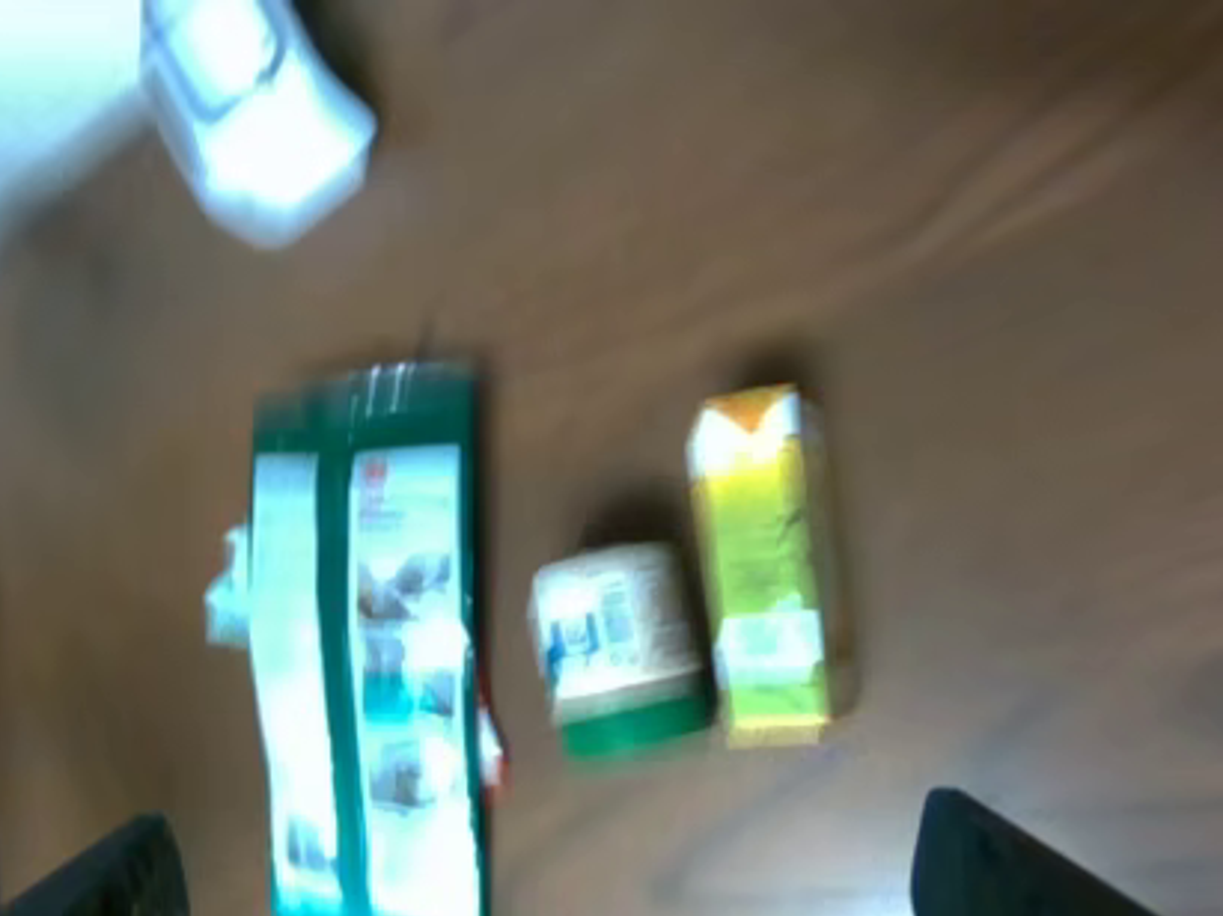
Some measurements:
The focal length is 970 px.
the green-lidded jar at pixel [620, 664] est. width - 66 mm
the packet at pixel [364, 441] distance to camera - 494 mm
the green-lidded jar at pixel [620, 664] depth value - 393 mm
